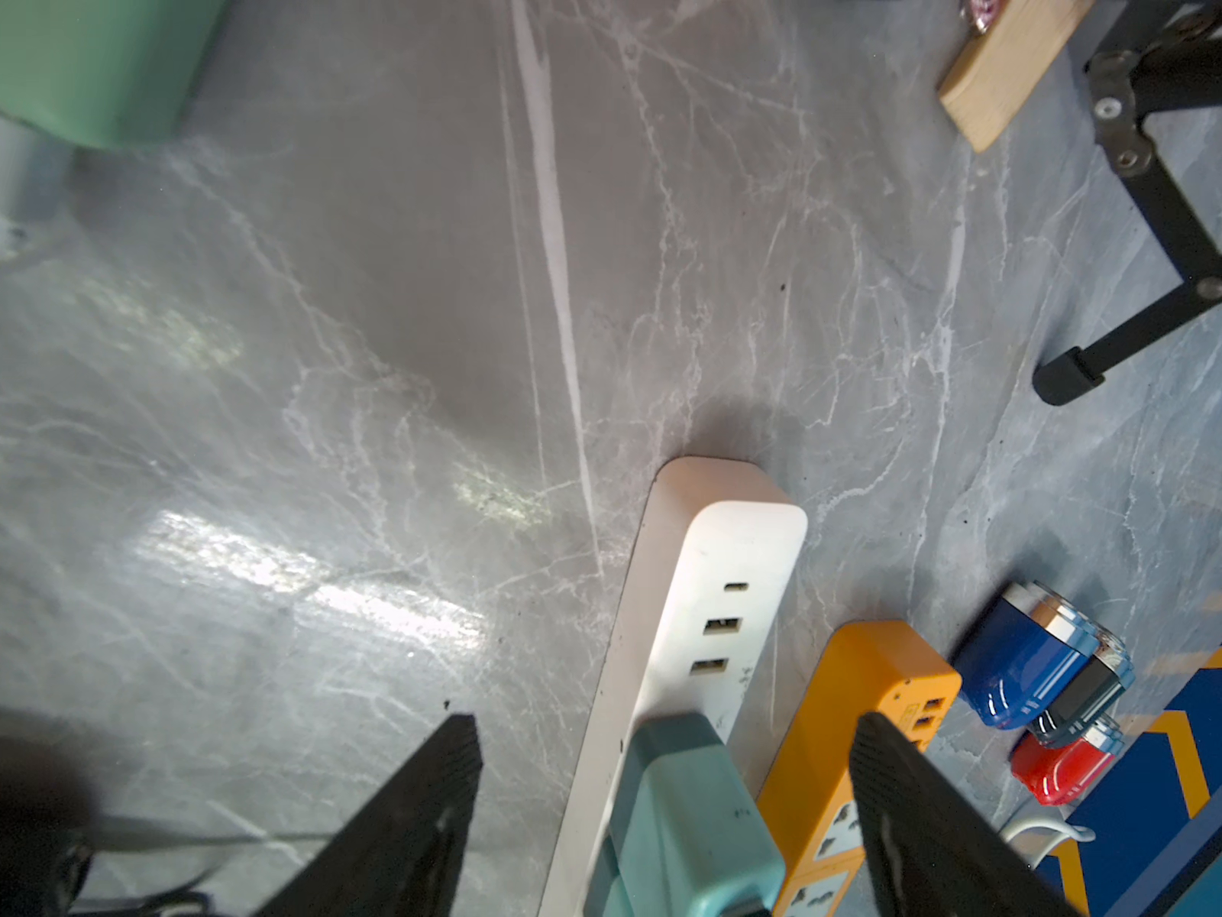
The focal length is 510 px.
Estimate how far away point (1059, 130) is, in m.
0.162
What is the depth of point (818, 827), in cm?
21.4
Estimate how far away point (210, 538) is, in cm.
11.1
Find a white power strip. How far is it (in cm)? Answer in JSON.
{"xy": [723, 529], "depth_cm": 13.6}
